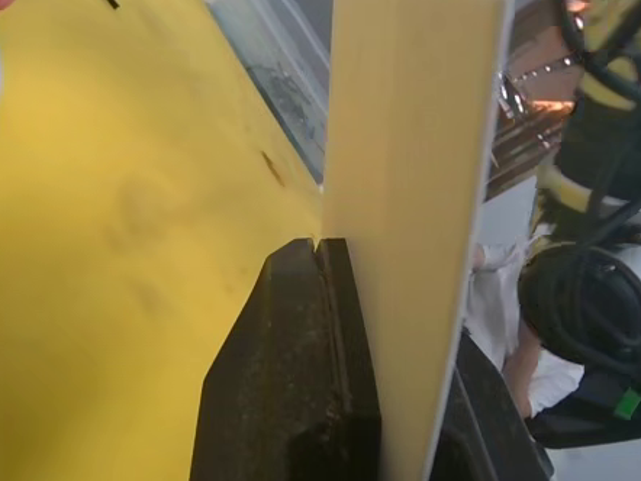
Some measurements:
The distance from the camera to pixel (612, 268) is 31.4 centimetres.
Pixel (158, 49) and pixel (341, 307) differ in depth, and the closer of them is pixel (341, 307).
The distance from the camera to pixel (83, 206) is 19.9 centimetres.
The range from the camera to pixel (145, 5) is 35.0 centimetres.
Out of pixel (299, 81) and pixel (174, 277), closest to the camera is pixel (174, 277).
